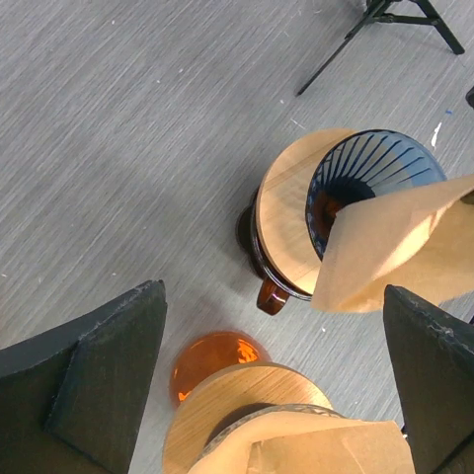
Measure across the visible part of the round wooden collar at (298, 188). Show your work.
Physical size ≈ 9.9 cm
Edges: (278, 271), (313, 132)
Apparent size = √((313 - 278)² + (271 - 132)²) = 143 px
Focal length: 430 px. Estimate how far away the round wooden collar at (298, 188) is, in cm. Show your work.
Depth = focal length · physical size / apparent size = 430 · 9.9 / 143 = 29.8 cm
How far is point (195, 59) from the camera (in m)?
0.366
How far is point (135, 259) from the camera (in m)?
0.349
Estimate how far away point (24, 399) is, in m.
0.067
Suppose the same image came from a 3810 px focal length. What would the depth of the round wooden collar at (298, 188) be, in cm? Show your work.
Depth = focal length · physical size / apparent size = 3810 · 9.9 / 143 = 263.8 cm
